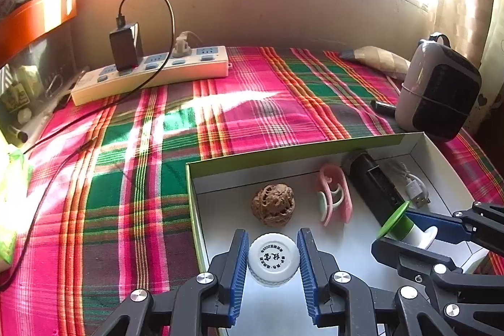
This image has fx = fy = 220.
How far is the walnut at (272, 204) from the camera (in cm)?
14.1
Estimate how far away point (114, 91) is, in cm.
24.4
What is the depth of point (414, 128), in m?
0.242
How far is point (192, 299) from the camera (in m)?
0.065
